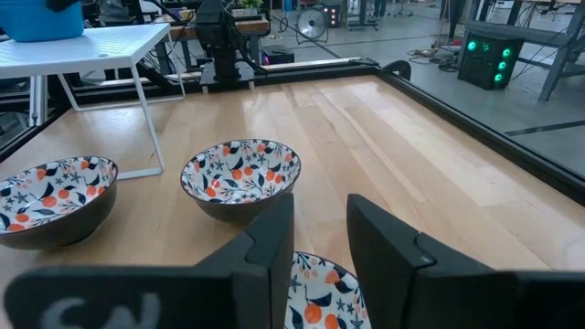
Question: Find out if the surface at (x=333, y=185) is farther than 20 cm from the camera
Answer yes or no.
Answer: Yes

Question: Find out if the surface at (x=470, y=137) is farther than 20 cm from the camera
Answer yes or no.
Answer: Yes

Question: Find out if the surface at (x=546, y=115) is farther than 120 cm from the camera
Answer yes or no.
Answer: Yes

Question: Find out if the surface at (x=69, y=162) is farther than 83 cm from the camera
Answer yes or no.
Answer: No

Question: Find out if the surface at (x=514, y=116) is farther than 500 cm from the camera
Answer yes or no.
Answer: No

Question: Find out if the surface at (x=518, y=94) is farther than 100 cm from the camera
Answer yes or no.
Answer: Yes

